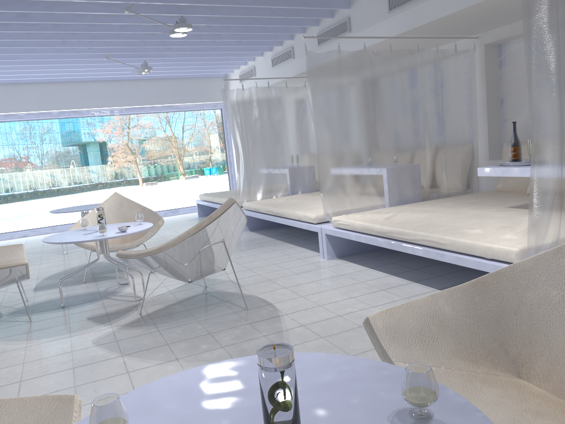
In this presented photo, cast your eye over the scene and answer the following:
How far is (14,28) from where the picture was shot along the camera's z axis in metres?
4.90

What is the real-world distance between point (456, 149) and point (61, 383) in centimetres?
419

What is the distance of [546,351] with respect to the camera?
151 centimetres

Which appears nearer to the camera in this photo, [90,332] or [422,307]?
[422,307]

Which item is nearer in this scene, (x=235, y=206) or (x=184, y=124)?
(x=235, y=206)

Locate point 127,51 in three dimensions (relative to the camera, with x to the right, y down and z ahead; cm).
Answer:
(-201, -209, 635)

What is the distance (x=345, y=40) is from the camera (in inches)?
215

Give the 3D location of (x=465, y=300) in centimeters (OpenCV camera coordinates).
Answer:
(64, 31, 170)

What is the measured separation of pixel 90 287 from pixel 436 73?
3.86 metres

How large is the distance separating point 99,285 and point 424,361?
348 centimetres

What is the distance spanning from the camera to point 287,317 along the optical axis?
10.0ft

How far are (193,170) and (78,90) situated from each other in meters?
3.24

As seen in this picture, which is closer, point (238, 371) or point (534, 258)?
point (238, 371)

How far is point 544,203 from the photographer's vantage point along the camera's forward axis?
245 cm

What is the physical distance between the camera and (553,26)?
7.60 feet

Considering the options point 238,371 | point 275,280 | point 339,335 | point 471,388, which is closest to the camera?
point 238,371

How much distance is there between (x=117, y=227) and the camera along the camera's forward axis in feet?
12.0

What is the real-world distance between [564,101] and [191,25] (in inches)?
132

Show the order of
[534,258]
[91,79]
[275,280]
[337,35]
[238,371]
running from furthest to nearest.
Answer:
[91,79] > [337,35] > [275,280] > [534,258] > [238,371]

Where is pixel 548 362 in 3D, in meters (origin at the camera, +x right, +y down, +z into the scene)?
(0.81, 0.46, 1.49)

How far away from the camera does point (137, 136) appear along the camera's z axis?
33.6 feet

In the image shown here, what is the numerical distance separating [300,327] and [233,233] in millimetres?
849

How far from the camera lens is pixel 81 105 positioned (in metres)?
8.12
